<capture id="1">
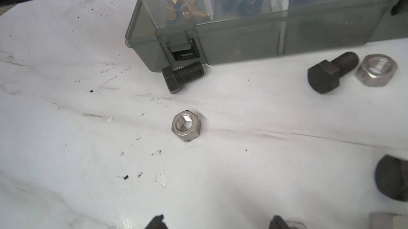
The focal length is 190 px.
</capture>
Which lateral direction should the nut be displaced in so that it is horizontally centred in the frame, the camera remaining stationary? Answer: left
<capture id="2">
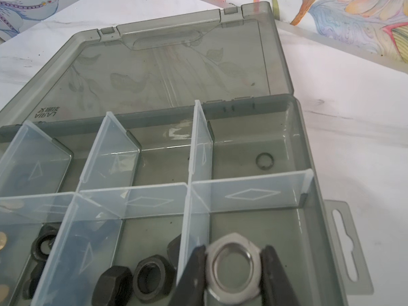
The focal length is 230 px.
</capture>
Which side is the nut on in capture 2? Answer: left
